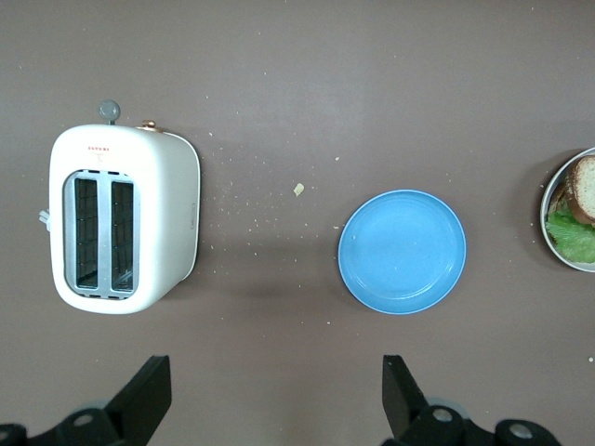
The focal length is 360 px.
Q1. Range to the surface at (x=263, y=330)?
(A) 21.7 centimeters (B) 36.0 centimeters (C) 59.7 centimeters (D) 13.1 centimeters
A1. (C)

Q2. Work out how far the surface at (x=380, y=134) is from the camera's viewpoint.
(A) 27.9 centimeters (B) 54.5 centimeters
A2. (B)

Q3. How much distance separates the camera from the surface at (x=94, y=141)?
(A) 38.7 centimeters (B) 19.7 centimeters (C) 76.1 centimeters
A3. (A)

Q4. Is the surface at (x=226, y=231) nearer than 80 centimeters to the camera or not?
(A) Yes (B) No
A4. (A)

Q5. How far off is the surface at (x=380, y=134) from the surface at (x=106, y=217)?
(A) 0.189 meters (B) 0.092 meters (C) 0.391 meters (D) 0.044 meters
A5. (C)

